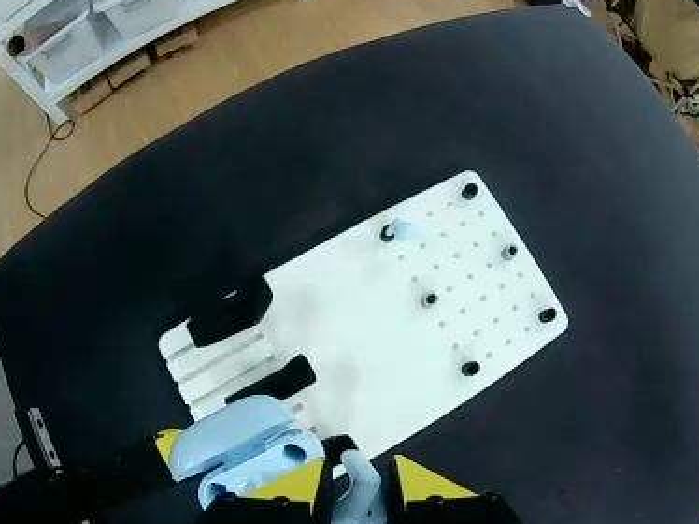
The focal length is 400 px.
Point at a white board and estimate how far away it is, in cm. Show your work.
Pixel: (385, 350)
Opposite edges: (312, 249), (417, 430)
Span in the image = √((417 - 312)² + (430 - 249)²) = 209 px
Real span ≈ 15.7 cm
Distance from the camera = focal length · real span / span in the image = 400 · 15.7 / 209 = 30.0 cm
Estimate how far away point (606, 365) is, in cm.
30.8
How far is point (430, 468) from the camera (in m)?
0.286
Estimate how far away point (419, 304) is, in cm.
29.6
